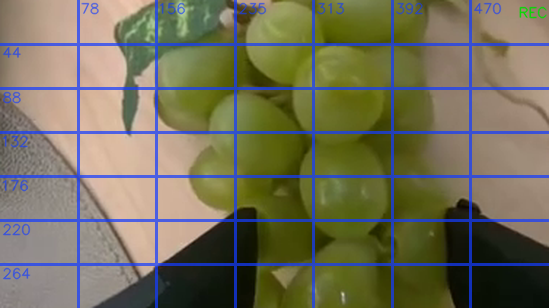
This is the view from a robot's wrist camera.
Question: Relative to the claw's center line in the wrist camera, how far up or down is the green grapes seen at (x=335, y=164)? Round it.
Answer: A correction of 0.02m up.

